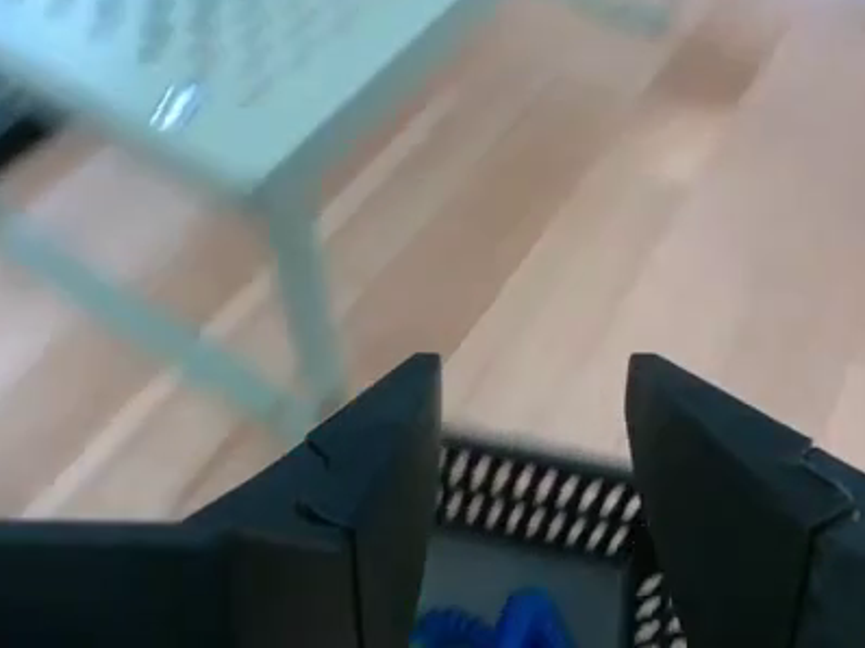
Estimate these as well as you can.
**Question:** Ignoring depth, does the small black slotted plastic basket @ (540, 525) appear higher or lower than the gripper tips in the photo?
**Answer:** lower

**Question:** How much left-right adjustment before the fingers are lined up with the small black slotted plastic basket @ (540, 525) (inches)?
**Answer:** right: 0.5 in

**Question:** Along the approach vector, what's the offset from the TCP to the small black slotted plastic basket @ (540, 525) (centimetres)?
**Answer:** 9.1 cm

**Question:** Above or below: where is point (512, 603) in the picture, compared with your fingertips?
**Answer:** below

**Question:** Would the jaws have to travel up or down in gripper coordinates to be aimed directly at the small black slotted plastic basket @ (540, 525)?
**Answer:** down

